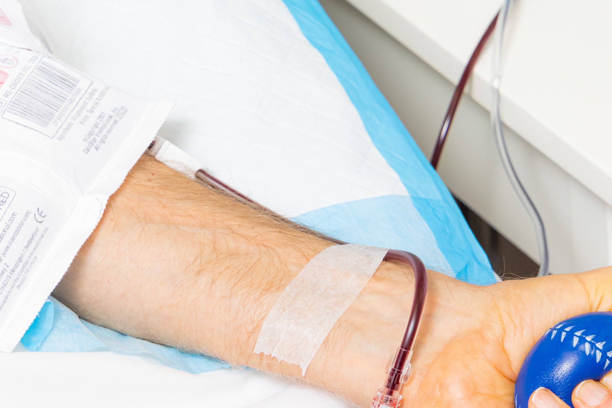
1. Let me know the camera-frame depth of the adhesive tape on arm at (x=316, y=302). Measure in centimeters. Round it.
101 centimeters
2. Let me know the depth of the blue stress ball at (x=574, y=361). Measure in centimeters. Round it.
95 centimeters
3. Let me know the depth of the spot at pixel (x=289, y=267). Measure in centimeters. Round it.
104 centimeters
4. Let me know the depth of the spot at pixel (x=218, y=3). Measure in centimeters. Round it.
119 centimeters
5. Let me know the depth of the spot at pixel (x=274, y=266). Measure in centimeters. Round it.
104 centimeters
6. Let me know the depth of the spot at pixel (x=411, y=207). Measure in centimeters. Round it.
111 centimeters
